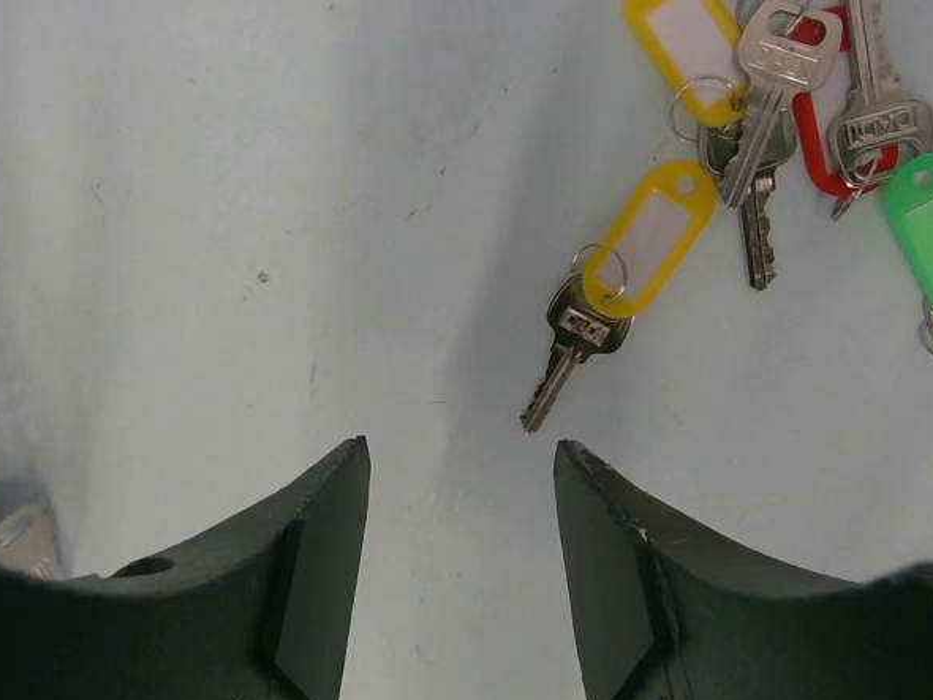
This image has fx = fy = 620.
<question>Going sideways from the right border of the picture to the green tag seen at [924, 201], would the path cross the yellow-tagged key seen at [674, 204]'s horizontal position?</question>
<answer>no</answer>
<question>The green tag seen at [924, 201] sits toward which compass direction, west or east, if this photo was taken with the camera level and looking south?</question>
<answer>west</answer>
